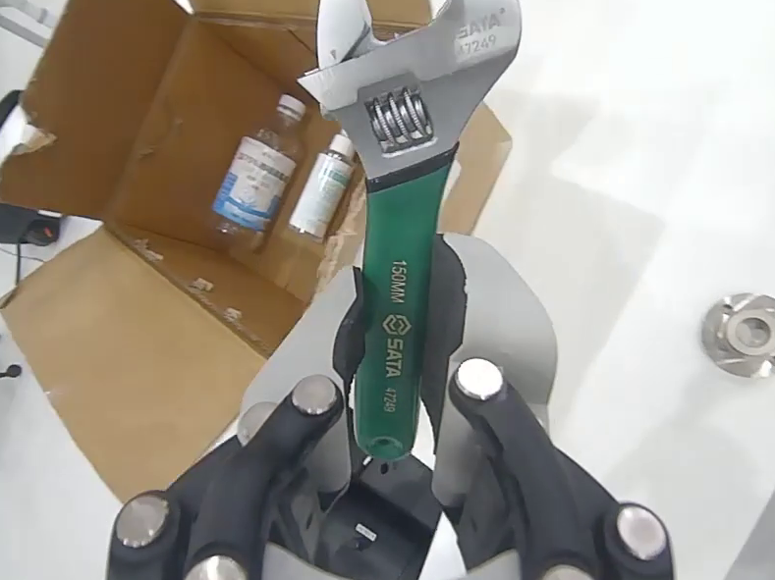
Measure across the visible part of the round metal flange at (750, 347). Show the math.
Physical span ≈ 5.5 cm
Endpoints: (750, 293), (750, 377)
Span in pixels = 377 − 293 = 84 px
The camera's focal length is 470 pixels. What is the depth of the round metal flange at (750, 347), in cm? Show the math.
Depth = focal length × physical span / span in pixels = 470 × 5.5 / 84 = 30.8 cm
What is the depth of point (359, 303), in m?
0.11
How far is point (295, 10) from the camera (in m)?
0.37
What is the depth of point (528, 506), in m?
0.07
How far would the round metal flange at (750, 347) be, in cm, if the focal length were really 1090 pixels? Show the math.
Depth = focal length × physical span / span in pixels = 1090 × 5.5 / 84 = 71.4 cm
